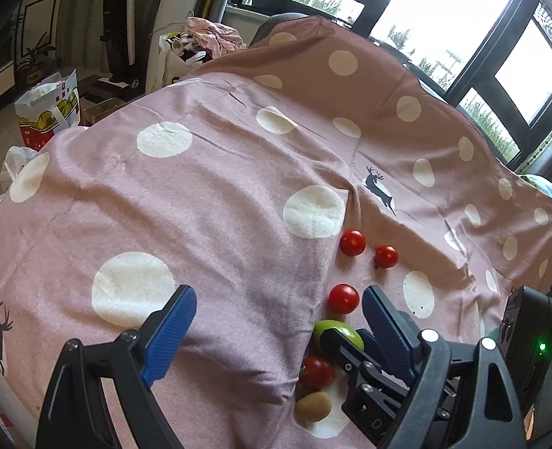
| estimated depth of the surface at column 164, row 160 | 21.9 cm |
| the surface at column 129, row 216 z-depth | 16.9 cm |
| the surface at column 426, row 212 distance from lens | 36.4 cm |
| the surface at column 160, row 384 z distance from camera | 11.1 cm |
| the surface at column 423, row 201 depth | 37.9 cm |
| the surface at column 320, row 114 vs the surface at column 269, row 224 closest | the surface at column 269, row 224 |
